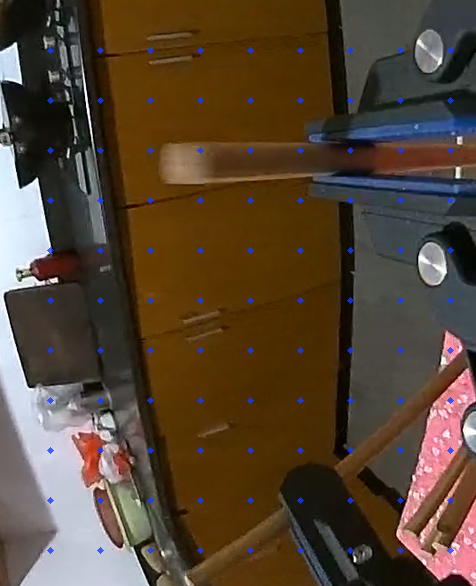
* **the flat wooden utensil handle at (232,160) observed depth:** 0.10 m.
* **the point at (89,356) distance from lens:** 2.03 m.
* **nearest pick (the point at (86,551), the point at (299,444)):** The point at (299,444).
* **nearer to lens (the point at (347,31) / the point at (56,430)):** The point at (347,31).
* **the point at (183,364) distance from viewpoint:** 1.61 m.
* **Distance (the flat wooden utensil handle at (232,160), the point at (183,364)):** 1.54 m.
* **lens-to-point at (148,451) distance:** 1.70 m.
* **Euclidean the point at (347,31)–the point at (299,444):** 1.42 m.
